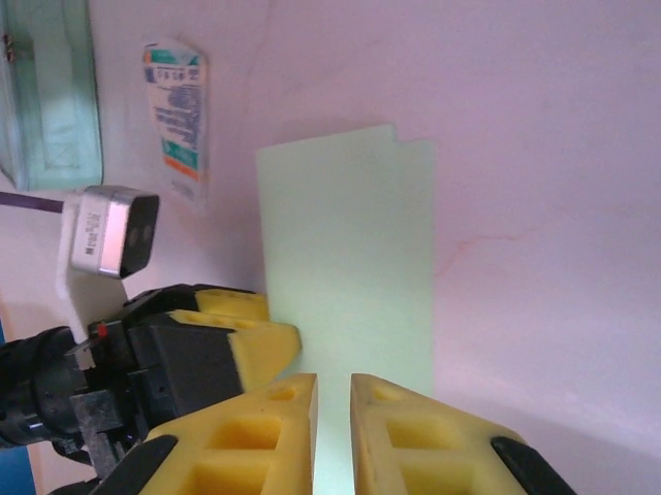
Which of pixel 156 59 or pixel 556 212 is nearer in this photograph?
pixel 556 212

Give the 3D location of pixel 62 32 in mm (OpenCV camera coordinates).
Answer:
(-292, -237, 441)

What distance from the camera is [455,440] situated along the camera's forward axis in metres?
0.066

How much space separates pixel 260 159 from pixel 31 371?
165 millimetres

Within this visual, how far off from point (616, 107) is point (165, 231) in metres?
0.361

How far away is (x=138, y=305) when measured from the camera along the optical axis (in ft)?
0.706

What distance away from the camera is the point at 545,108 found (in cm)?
12.4

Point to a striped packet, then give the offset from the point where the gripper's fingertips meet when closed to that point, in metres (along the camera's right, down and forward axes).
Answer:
(176, 113), offset (-0.117, -0.135, 0.213)

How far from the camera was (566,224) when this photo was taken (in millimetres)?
125

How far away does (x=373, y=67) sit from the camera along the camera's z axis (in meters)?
0.171

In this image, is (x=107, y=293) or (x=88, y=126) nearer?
(x=107, y=293)

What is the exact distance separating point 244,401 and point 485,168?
11.2 cm

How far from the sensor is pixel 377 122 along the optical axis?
0.175 m

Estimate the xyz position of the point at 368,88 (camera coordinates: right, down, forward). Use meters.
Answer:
(0.017, -0.069, 0.175)

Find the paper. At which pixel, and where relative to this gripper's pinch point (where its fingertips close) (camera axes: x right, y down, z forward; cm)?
[351,237], offset (1.0, -3.8, 10.3)

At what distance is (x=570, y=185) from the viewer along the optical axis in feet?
0.403

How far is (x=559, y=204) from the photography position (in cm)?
12.6

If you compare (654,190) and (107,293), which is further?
(107,293)

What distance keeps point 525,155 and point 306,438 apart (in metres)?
0.112
